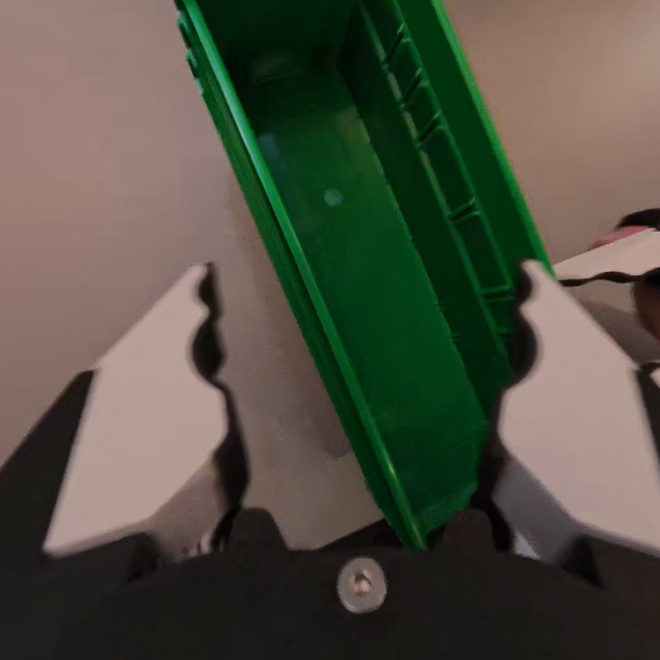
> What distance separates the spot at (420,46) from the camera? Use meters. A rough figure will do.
0.19
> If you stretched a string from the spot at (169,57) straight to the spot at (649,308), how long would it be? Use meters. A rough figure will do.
0.40
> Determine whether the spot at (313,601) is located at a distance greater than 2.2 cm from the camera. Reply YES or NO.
YES
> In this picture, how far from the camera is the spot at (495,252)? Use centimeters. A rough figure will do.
20
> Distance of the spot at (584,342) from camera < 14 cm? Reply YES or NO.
YES
